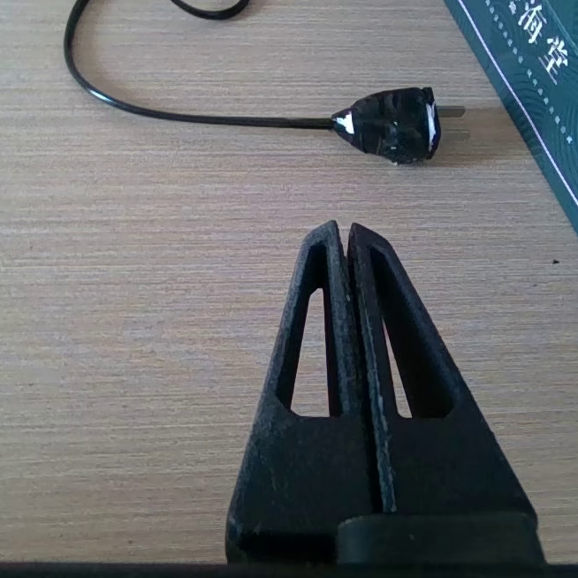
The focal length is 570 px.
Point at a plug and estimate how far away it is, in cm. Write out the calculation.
Location: (390, 124)
Opposite edges: (362, 98), (437, 145)
Size in the image = √((437 − 362)² + (145 − 98)²) = 89 px
Physical size ≈ 3.6 cm
Depth = focal length × physical size / size in the image = 570 × 3.6 / 89 = 23.1 cm
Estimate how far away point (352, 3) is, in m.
0.28
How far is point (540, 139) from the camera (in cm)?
24.5
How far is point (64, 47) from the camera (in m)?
0.26
